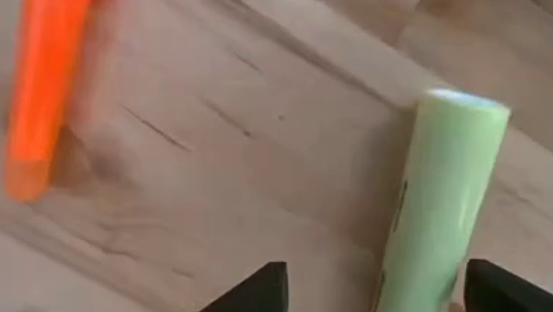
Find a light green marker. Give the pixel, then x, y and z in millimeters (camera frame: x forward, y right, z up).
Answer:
[425, 249], at (101, 33, -21)

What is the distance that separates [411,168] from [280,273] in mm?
36

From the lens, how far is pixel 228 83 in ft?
0.38

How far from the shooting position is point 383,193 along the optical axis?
0.374 ft

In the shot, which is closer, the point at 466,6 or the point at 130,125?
the point at 466,6

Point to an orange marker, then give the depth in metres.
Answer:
(56, 43), 0.113 metres

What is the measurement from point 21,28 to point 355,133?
0.08 meters

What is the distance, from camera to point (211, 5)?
0.11 meters

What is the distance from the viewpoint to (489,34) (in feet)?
0.33

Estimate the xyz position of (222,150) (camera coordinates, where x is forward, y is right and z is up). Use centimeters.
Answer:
(12.0, -1.3, 0.1)

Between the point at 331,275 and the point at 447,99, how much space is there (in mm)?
54

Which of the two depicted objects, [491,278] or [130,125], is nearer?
[491,278]

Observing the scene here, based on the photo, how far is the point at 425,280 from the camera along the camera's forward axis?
10.3cm

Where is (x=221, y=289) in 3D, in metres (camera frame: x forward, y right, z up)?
(0.130, -0.015, -0.036)

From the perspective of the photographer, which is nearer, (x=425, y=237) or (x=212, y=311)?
(x=212, y=311)

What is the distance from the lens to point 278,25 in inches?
4.30

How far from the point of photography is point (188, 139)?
0.396ft

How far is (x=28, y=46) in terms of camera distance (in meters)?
0.12

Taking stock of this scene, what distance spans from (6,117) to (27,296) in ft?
0.17
